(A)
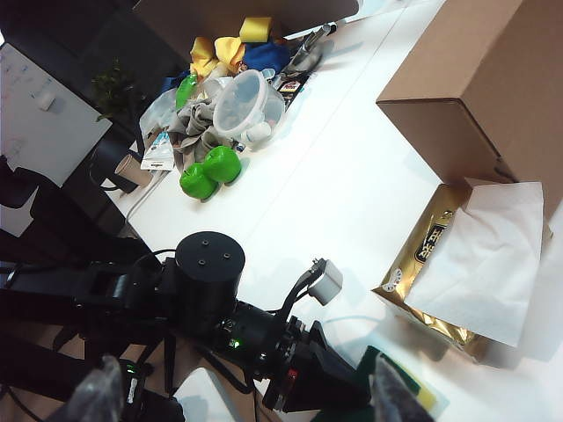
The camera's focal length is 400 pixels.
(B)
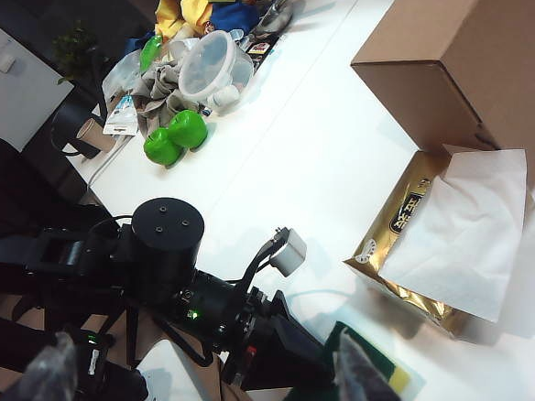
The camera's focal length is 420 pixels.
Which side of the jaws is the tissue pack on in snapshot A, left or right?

right

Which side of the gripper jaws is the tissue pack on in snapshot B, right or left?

right

